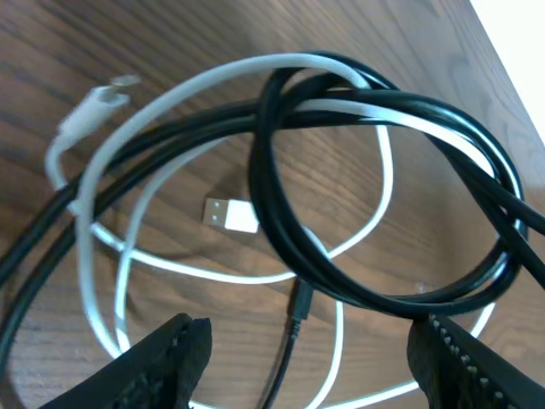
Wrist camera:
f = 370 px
Operator: Depth check: which is nearer the camera, pixel <307, 219> or pixel <421, 226>?
Robot: pixel <307, 219>
Operator: Of pixel <270, 343> and pixel <503, 325>, which one is farther from the camera?
Robot: pixel <503, 325>
Operator: What depth would a depth sensor at the camera report for pixel <229, 153>? Roughly is fine. Don't use digits.
Robot: eighteen centimetres
Operator: Find the depth of pixel <332, 44>. Roughly is fine. Don't use digits.
Robot: twenty-three centimetres
Operator: What's the camera depth reading for pixel <244, 391>? Roughly is fine. Don't use digits.
Robot: nineteen centimetres
Operator: Can you measure pixel <307, 219> to pixel <503, 325>? Roughly is fine. Don't use digits.
Robot: forty centimetres
